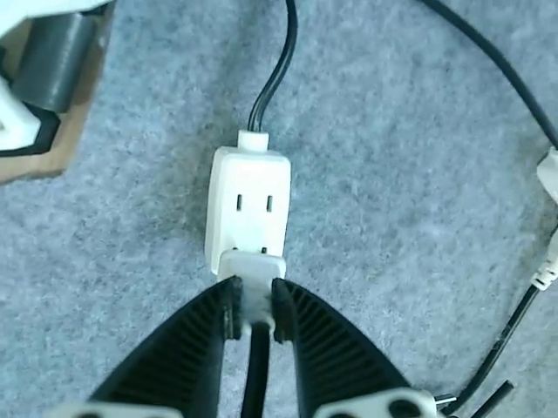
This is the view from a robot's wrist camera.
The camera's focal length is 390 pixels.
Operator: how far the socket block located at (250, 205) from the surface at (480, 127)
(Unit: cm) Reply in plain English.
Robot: The distance is about 11.5 cm.
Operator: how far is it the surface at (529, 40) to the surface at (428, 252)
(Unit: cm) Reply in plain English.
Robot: roughly 10.5 cm
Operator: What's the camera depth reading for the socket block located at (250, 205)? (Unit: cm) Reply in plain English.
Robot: That's 14.2 cm.
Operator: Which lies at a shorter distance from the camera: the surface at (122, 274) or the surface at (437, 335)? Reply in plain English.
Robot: The surface at (122, 274).
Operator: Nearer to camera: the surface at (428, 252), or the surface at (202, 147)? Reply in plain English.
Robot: Pretty sure it's the surface at (202, 147).
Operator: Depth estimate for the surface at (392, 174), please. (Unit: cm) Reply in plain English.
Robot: 17.8 cm.
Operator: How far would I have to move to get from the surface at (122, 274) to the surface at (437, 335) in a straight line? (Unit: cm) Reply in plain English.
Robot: Around 16.2 cm.
